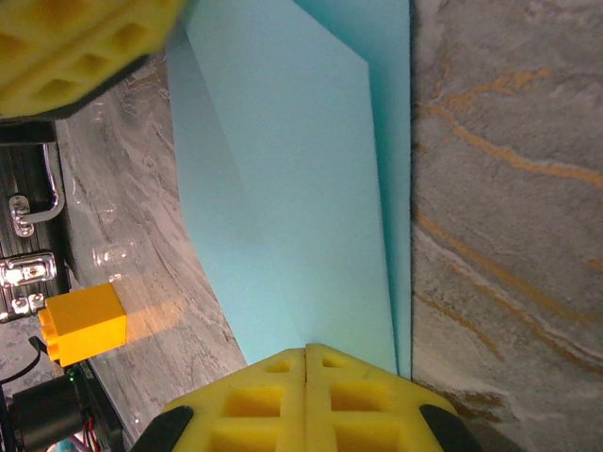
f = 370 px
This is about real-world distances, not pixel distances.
Straight-line distance, pixel (427, 53) to pixel (179, 208): 0.111 m.
Straight-line distance, pixel (344, 87) to pixel (529, 106): 0.033 m.
Straight-line distance, pixel (326, 123) to pixel (187, 347): 0.129 m.
In this image, the depth of pixel (427, 53) is roughly 0.060 m.
Of pixel (179, 208) and pixel (344, 87), the camera is farther from pixel (179, 208).
